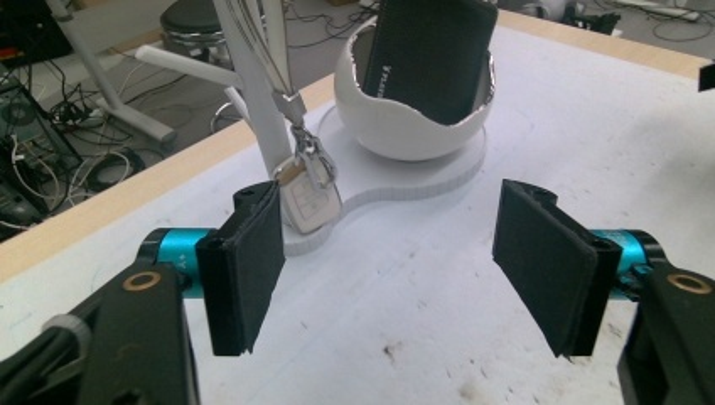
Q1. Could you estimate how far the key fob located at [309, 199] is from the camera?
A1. 0.268 m

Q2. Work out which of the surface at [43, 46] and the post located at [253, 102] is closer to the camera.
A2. The post located at [253, 102]

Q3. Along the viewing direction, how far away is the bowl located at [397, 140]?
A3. 0.288 m

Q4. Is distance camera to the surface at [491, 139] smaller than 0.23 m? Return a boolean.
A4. False

